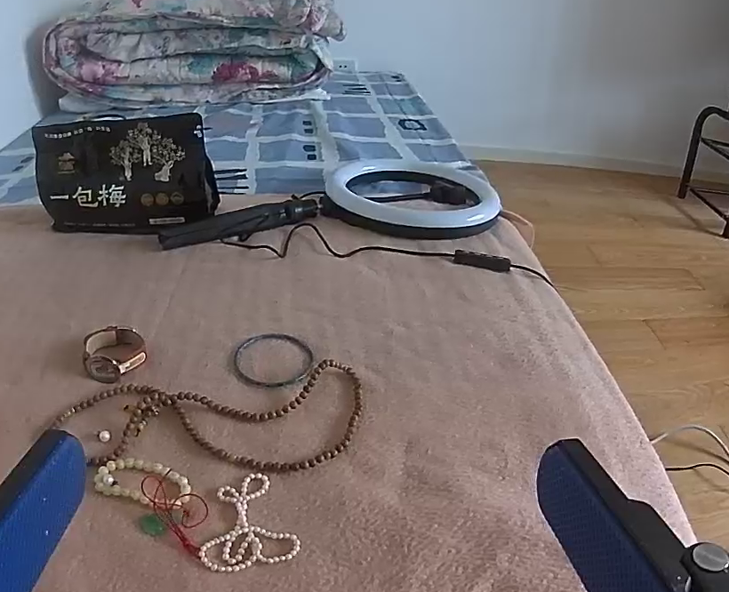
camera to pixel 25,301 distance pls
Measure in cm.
It's roughly 52.0 cm from the lens.
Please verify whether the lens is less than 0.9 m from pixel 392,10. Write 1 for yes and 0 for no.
0
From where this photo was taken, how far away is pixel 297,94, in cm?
129.0 cm or so.
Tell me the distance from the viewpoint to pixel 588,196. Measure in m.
The camera is 1.713 m from pixel 588,196.
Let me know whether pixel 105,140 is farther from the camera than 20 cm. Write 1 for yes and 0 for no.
1
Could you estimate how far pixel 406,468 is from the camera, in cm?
About 39.5 cm.
